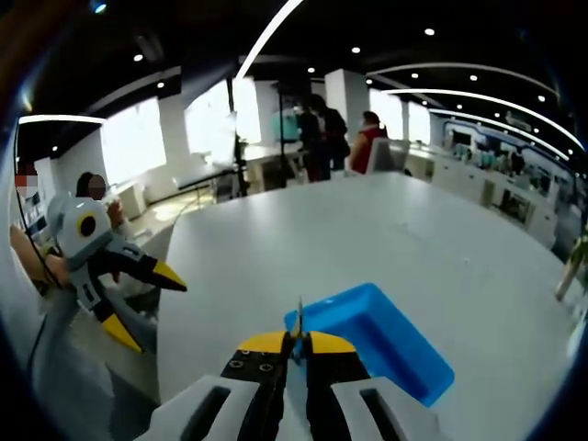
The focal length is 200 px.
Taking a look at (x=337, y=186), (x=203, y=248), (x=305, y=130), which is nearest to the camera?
(x=203, y=248)

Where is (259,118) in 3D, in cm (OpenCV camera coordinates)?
(-79.2, -251.9, 359.7)

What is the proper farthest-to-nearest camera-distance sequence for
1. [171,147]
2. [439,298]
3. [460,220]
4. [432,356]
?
1. [171,147]
2. [460,220]
3. [439,298]
4. [432,356]

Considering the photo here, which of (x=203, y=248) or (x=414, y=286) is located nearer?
(x=414, y=286)

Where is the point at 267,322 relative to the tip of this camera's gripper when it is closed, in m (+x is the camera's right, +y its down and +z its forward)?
(-0.045, 0.063, 0.131)

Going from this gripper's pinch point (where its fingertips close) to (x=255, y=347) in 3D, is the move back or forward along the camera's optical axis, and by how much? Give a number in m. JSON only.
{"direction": "back", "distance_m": 0.047}

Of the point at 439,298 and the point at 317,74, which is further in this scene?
the point at 317,74

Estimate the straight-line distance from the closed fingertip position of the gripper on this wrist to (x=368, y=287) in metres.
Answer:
0.140

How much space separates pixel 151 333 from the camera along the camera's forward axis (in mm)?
218

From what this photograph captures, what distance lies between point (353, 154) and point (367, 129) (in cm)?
28.2

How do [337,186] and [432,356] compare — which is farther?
[337,186]

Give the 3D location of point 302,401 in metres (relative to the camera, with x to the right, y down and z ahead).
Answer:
(0.007, 0.180, 0.156)

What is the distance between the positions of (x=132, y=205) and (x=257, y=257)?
390.6cm

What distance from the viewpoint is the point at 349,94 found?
2948mm

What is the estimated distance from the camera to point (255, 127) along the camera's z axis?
3656 mm

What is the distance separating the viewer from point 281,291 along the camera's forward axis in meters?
0.309

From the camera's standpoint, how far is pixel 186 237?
0.490 metres

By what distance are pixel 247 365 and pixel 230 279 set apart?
294mm

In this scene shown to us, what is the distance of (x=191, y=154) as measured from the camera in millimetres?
3374

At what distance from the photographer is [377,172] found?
1.428 meters

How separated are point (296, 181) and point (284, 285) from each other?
2.301 m

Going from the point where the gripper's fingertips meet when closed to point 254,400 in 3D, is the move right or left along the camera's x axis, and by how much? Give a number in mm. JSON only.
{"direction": "left", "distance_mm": 17}

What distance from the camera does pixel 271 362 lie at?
6.7 centimetres

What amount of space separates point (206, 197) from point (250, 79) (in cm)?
269.8

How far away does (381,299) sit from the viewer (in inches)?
8.48

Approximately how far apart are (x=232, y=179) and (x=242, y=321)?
7.103 ft

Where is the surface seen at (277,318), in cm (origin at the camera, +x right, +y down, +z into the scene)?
(-2.7, 11.9, 26.3)
